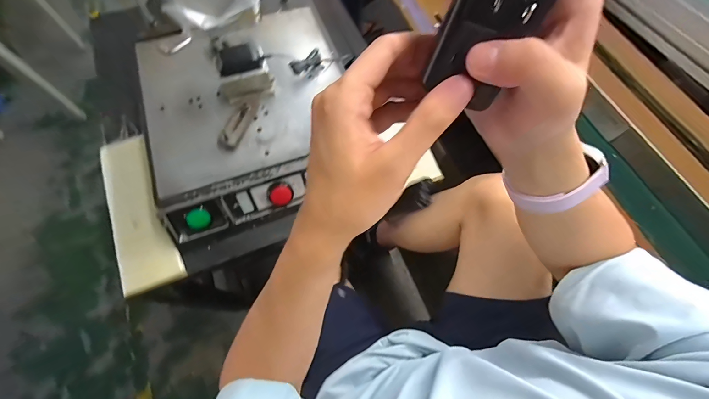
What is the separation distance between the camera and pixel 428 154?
60.5 centimetres

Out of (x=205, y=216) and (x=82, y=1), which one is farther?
(x=82, y=1)

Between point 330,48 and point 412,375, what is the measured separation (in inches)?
22.79

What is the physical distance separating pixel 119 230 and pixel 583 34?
653 millimetres

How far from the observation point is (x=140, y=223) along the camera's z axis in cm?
53.8

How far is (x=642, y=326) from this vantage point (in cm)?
23.6

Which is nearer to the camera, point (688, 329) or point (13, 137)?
point (688, 329)

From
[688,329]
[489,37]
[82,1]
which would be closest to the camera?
[489,37]

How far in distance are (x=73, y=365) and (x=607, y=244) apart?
150.5 cm

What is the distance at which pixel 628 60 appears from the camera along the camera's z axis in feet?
1.866

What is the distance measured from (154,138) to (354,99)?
18.63 inches

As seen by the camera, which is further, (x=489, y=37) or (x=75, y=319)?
(x=75, y=319)

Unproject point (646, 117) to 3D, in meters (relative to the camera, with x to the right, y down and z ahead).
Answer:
(0.500, -0.140, 0.519)

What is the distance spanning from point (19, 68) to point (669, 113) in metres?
1.764

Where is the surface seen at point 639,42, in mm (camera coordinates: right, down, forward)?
(547, -303, 584)

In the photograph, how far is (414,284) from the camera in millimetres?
1197

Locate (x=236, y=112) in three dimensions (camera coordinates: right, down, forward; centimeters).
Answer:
(-19.7, -14.6, 51.0)

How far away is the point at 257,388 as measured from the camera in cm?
26.8

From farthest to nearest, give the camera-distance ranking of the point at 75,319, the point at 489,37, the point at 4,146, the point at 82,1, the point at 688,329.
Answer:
the point at 82,1, the point at 4,146, the point at 75,319, the point at 688,329, the point at 489,37

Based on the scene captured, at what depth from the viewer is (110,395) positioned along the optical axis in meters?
1.053

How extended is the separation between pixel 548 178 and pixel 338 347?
1.632ft

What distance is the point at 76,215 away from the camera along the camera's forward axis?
3.750ft

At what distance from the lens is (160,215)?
478 millimetres
